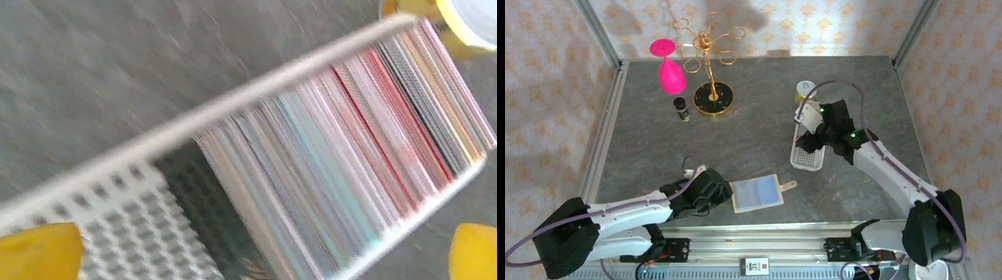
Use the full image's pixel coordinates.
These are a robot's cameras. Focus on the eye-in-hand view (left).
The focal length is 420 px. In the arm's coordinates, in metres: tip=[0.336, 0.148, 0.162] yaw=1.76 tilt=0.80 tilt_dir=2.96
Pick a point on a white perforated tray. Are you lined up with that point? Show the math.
White perforated tray: pixel (133, 245)
Going straight down, the gripper lands at: (174, 221)
Error right in the image: about -0.020 m
Error up in the image: about -0.012 m
Image right, in the arm's axes = (cos(yaw), sin(yaw)) = (cos(1.76), sin(1.76)) = (-0.188, 0.982)
Image up, in the arm's axes = (-sin(yaw), cos(yaw)) = (-0.982, -0.188)
Move = error right * image right + error up * image up = -0.020 * (-0.188, 0.982) + (-0.012) * (-0.982, -0.188) = (0.016, -0.017) m
Target = tip + move = (0.336, 0.148) + (0.016, -0.017) = (0.352, 0.131) m
Length of the move = sqrt(0.016^2 + (-0.017)^2) = 0.023 m
Lined up (within 0.02 m)? 0.023 >= 0.02, so no
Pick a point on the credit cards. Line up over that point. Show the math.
Credit cards: pixel (350, 153)
Going straight down, the gripper lands at: (174, 221)
Error right in the image: about 0.075 m
Error up in the image: about 0.031 m
Image right, in the arm's axes = (cos(yaw), sin(yaw)) = (cos(1.76), sin(1.76)) = (-0.188, 0.982)
Image up, in the arm's axes = (-sin(yaw), cos(yaw)) = (-0.982, -0.188)
Move = error right * image right + error up * image up = 0.075 * (-0.188, 0.982) + 0.031 * (-0.982, -0.188) = (-0.045, 0.068) m
Target = tip + move = (0.336, 0.148) + (-0.045, 0.068) = (0.291, 0.216) m
Length of the move = sqrt((-0.045)^2 + 0.068^2) = 0.082 m
Lined up to begin with (within 0.02 m)? 0.082 >= 0.02, so no
